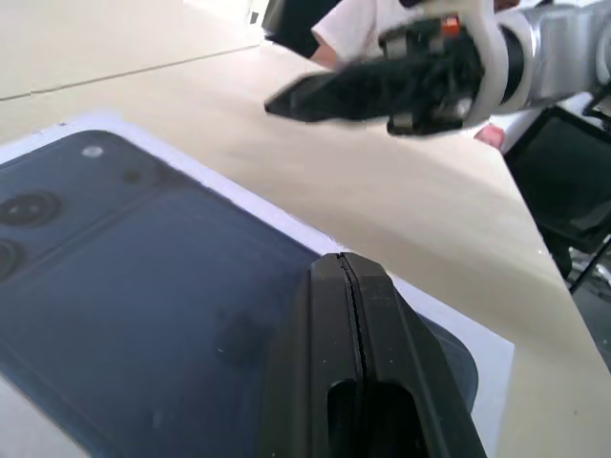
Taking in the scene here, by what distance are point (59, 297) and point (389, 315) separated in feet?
0.284

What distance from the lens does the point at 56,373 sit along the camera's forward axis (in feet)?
0.288

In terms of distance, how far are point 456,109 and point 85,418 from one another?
0.656ft

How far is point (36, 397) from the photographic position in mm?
82

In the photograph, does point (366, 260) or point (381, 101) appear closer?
point (366, 260)

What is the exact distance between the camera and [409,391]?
0.185 ft

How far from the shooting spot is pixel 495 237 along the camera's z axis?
328 mm

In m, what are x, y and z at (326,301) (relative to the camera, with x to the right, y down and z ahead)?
(0.004, 0.013, 0.070)

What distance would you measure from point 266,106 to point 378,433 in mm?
150

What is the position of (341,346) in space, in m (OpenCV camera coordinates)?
(0.006, 0.019, 0.062)

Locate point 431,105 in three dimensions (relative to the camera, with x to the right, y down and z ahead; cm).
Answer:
(6.4, -6.4, 19.0)

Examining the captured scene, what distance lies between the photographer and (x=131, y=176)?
0.468 feet

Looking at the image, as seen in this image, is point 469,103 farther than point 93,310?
Yes

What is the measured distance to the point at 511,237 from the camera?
343 mm

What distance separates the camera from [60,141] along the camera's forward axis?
150 mm

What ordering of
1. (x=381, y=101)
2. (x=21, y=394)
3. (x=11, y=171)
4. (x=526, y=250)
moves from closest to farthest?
1. (x=21, y=394)
2. (x=11, y=171)
3. (x=381, y=101)
4. (x=526, y=250)

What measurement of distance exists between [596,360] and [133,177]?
0.962 ft

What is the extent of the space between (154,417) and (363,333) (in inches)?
2.12

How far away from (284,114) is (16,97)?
0.536ft

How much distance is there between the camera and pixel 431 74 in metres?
0.179

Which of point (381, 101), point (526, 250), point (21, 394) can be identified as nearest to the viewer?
point (21, 394)

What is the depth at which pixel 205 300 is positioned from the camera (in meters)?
0.107

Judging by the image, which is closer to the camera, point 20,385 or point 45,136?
point 20,385
